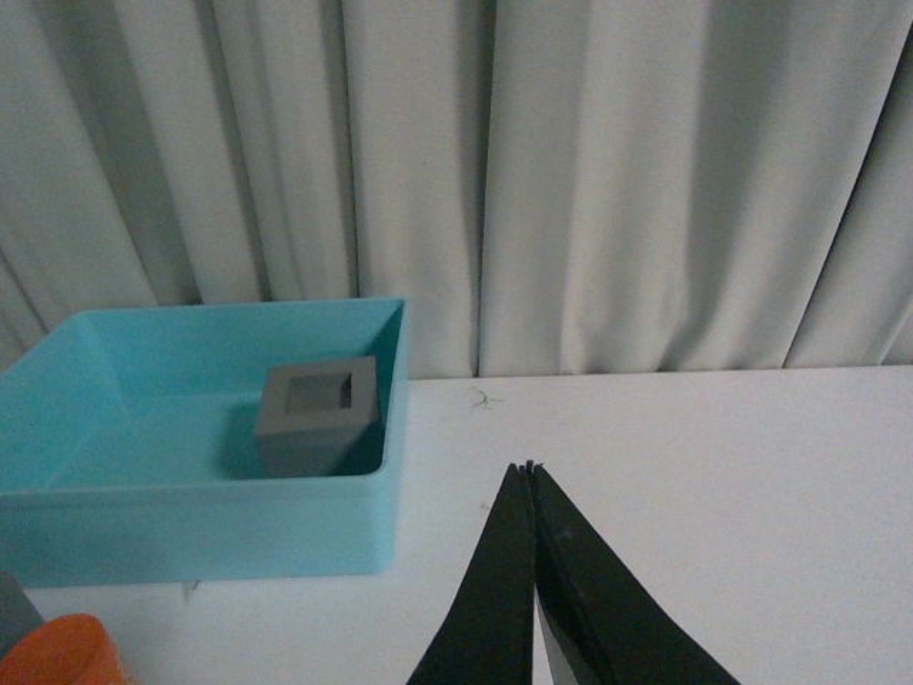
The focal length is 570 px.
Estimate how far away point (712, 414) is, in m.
0.534
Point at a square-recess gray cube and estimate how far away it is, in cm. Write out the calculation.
Pixel: (318, 407)
Edge pixels: (257, 424), (378, 412)
Apparent span = √((378 − 257)² + (424 − 412)²) = 122 px
True span ≈ 8.8 cm
Depth = focal length × true span / apparent span = 570 × 8.8 / 122 = 41.1 cm
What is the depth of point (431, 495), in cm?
45.9
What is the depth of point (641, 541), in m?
0.416
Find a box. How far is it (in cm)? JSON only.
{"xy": [137, 455], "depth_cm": 50.7}
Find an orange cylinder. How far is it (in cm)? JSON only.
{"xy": [72, 650], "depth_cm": 27.1}
